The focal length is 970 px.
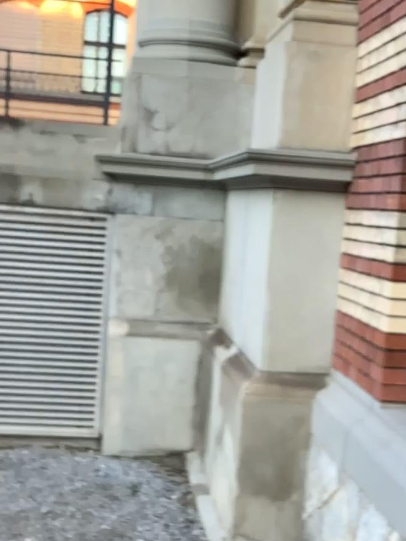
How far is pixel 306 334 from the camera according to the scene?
4.73 meters

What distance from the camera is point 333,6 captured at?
467cm

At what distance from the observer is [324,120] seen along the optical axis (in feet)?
15.3

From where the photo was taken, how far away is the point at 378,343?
13.6ft

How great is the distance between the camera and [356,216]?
4.54 m

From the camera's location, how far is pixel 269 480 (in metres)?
4.72

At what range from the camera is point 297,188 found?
4.68 m

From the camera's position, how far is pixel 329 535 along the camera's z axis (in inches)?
164
